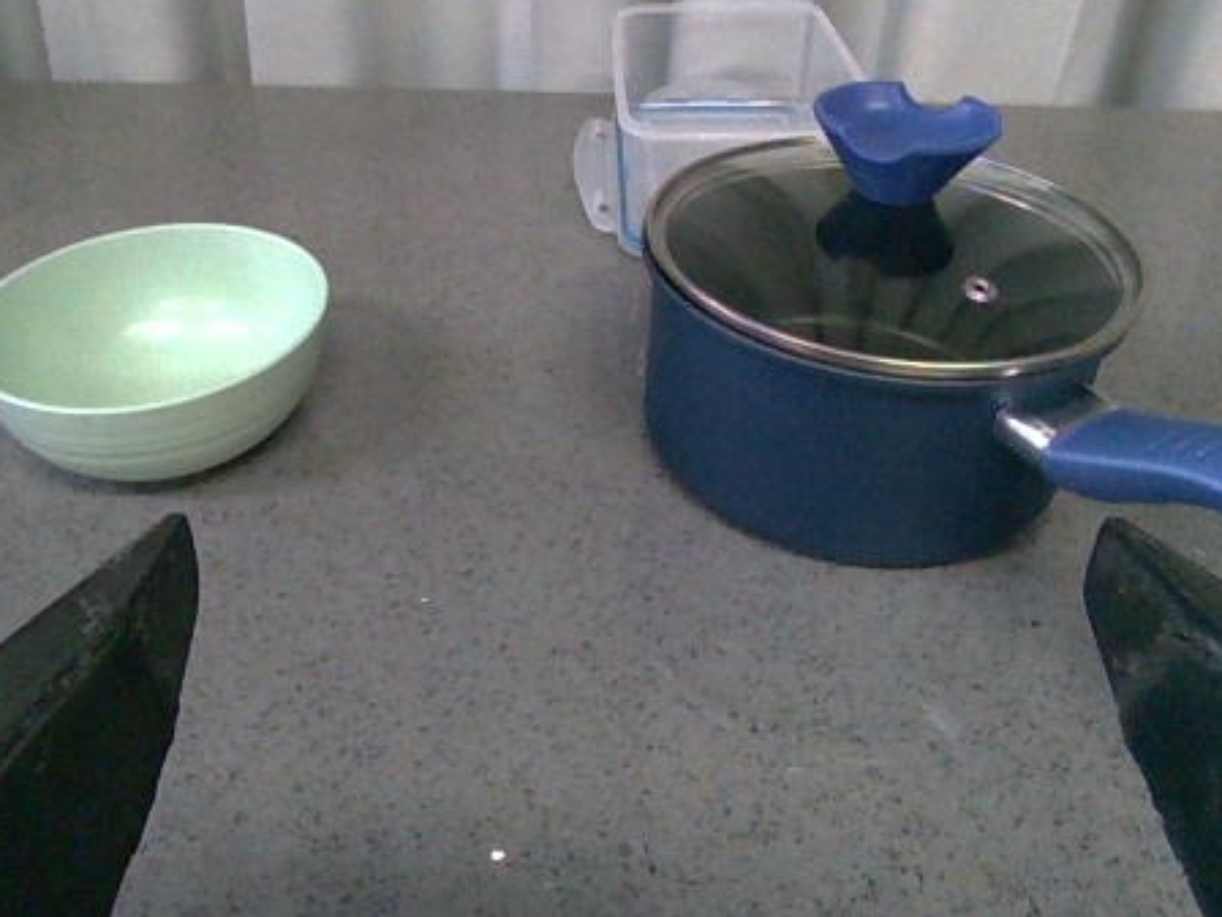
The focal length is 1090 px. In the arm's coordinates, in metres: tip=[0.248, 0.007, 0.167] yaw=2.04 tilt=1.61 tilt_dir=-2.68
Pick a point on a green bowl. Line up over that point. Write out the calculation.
Green bowl: at (140, 355)
Where the gripper would land: below the image
Offset right in the image: about -0.179 m
Offset up in the image: about 0.319 m
Image right, in the arm's axes = (cos(yaw), sin(yaw)) = (cos(2.04), sin(2.04)) = (-0.452, 0.892)
Image up, in the arm's axes = (-sin(yaw), cos(yaw)) = (-0.892, -0.452)
Move = offset right * image right + offset up * image up = -0.179 * (-0.452, 0.892) + 0.319 * (-0.892, -0.452) = (-0.204, -0.304) m
Goal = tip + move = (0.248, 0.007) + (-0.204, -0.304) = (0.044, -0.297) m
Distance to move = sqrt((-0.204)^2 + (-0.304)^2) = 0.366 m
Lined up already (within 0.02 m)? 0.366 >= 0.02, so no
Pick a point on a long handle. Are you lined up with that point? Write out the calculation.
Long handle: at (1109, 453)
Where the gripper would land: below the image
Offset right in the image: about 0.147 m
Offset up in the image: about 0.164 m
Image right, in the arm's axes = (cos(yaw), sin(yaw)) = (cos(2.04), sin(2.04)) = (-0.452, 0.892)
Image up, in the arm's axes = (-sin(yaw), cos(yaw)) = (-0.892, -0.452)
Move = offset right * image right + offset up * image up = 0.147 * (-0.452, 0.892) + 0.164 * (-0.892, -0.452) = (-0.213, 0.057) m
Goal = tip + move = (0.248, 0.007) + (-0.213, 0.057) = (0.035, 0.064) m
Distance to move = sqrt((-0.213)^2 + 0.057^2) = 0.220 m
Lined up (within 0.02 m)? 0.220 >= 0.02, so no
